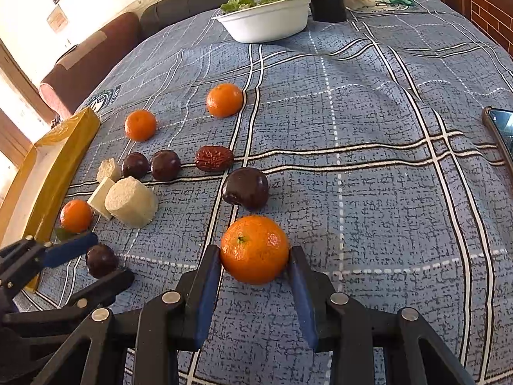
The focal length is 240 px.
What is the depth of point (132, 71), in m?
0.481
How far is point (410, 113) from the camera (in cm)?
14.8
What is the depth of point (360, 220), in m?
0.127
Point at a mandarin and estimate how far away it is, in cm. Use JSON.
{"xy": [254, 245], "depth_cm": 10.6}
